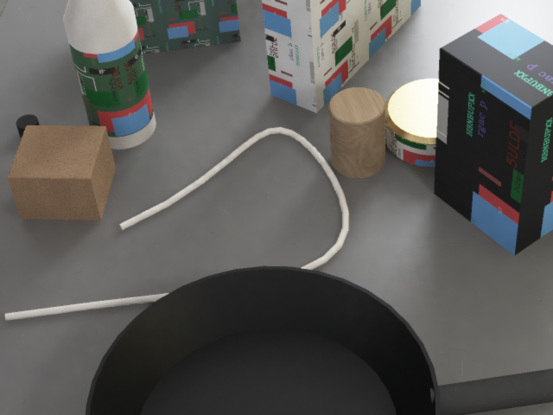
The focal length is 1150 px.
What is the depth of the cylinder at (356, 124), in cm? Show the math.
Actual size ≈ 7.6 cm
Endpoints: (356, 87), (356, 177)
Size in the image = 177 - 87 = 90 px
Depth = focal length * actual size / size in the image = 1150 * 7.6 / 90 = 97.1 cm
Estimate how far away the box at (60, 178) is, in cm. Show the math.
Actual size ≈ 8.0 cm
Endpoints: (60, 218), (62, 125)
Size in the image = sqrt((62 - 60)^2 + (218 - 125)^2) = 93 px
Depth = focal length * actual size / size in the image = 1150 * 8.0 / 93 = 98.9 cm
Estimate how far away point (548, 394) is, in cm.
75.4
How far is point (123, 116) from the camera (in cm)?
100.3
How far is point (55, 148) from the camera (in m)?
0.960
